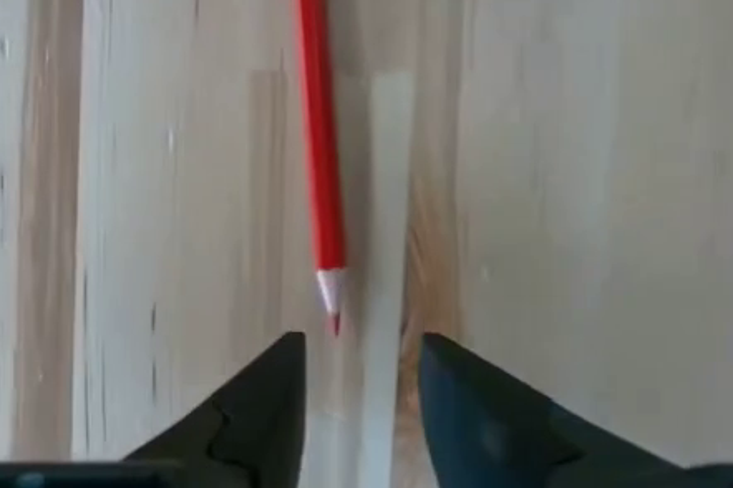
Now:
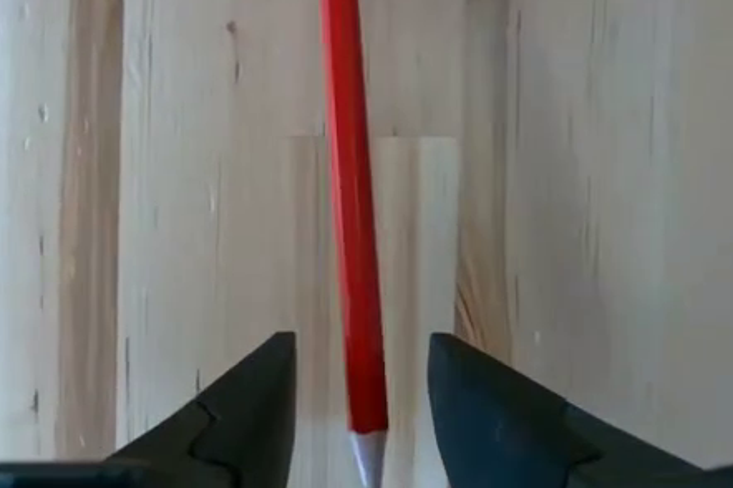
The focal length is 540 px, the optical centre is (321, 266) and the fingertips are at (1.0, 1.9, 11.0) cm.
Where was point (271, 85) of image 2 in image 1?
[230, 18]
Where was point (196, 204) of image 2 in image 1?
[155, 138]
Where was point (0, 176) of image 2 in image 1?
out of view
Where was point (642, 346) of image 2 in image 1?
[582, 282]
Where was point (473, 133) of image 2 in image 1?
[426, 62]
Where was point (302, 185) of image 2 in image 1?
[260, 119]
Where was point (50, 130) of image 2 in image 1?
[11, 61]
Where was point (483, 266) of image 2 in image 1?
[434, 202]
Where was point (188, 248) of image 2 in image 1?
[146, 182]
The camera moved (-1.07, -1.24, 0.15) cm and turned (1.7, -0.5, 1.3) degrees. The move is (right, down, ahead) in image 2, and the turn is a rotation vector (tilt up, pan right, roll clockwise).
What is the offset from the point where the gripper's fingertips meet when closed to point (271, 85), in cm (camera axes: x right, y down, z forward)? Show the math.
In image 1: (230, 18)
Lens distortion: small
Corrected for the turn = (230, 18) rotated by (-1.7, 0.5, -1.3) degrees = (231, 40)
Shift in y = 40 - 85 = -45 px
Pixels from centre = 40 - 266 = -226 px
Depth = (focal length * move down - pixels from centre * move ahead) / shift = (540 * (-1.24) - (-226) * 0.15) / (-45) = (-669.6 - (-33.9)) / (-45) = -635.7 / (-45) = 14.1 cm
Right of the camera = (x - centre x) * depth / focal length = (271 - 321) * 14.1 / 540 = -1.3 cm
Down from the camera = (y - centre y) * depth / focal length = (85 - 266) * 14.1 / 540 = -4.7 cm
Offset = (right, down, depth) - fingertips = (-1.3, -4.7, 14.1) - (1.0, 1.9, 11.0) = (-2.3, -6.6, 3.1) cm
Would the fingertips close on that exact spot? no
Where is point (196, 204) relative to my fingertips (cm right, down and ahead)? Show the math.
In image 1: (155, 138)
Lens distortion: small
Corrected for the turn = (155, 138) rotated by (-1.7, 0.5, -1.3) degrees = (159, 159)
Shift in y = 159 - 204 = -45 px
Pixels from centre = 159 - 266 = -107 px
Depth = (focal length * move down - pixels from centre * move ahead) / shift = (540 * (-1.24) - (-107) * 0.15) / (-45) = (-669.6 - (-16.05)) / (-45) = -653.55 / (-45) = 14.5 cm
Right of the camera = (x - centre x) * depth / focal length = (196 - 321) * 14.5 / 540 = -3.4 cm
Down from the camera = (y - centre y) * depth / focal length = (204 - 266) * 14.5 / 540 = -1.7 cm
Offset = (right, down, depth) - fingertips = (-3.4, -1.7, 14.5) - (1.0, 1.9, 11.0) = (-4.4, -3.6, 3.5) cm
Would the fingertips close on that exact spot? no
